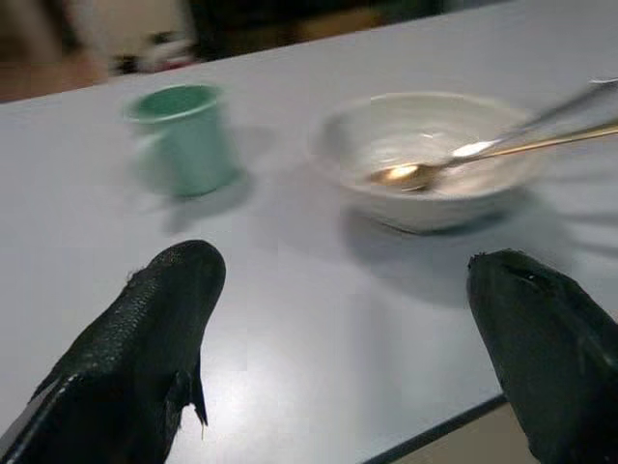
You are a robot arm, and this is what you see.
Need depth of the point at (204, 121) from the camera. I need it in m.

0.319 m

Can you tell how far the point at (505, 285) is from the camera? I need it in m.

0.083 m

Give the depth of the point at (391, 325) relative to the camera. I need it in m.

0.231 m

